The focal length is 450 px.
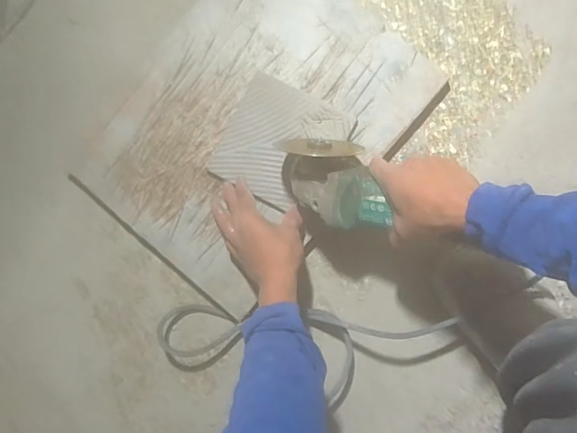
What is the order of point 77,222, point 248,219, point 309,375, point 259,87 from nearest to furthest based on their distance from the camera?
point 309,375 → point 248,219 → point 259,87 → point 77,222

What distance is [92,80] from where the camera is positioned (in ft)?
2.167

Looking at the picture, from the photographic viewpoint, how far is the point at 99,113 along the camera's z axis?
640 mm

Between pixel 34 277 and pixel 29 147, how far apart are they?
7.44 inches

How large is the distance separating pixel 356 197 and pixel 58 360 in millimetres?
496

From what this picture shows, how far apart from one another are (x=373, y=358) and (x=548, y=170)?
336mm

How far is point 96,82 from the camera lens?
0.658 m

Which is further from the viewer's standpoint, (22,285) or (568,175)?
(22,285)

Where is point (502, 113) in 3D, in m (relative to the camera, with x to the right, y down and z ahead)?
(0.280, -0.136, 0.562)

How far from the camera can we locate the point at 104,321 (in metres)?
0.652

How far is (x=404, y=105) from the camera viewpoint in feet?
1.846

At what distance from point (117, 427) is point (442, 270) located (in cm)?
48.6

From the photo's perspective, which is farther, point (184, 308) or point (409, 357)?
point (184, 308)

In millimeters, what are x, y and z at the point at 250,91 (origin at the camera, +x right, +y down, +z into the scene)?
(-50, -169, 601)

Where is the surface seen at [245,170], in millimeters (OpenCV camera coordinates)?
(-55, -61, 592)

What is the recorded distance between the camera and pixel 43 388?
0.664 meters

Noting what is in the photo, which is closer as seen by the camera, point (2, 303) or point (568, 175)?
point (568, 175)

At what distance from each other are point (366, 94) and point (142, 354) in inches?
18.29

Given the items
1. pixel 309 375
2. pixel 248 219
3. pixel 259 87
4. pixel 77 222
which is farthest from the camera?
pixel 77 222

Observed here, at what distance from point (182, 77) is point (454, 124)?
374mm

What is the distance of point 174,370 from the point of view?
2.059 feet

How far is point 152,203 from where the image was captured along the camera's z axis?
0.622 metres

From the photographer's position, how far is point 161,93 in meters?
0.625
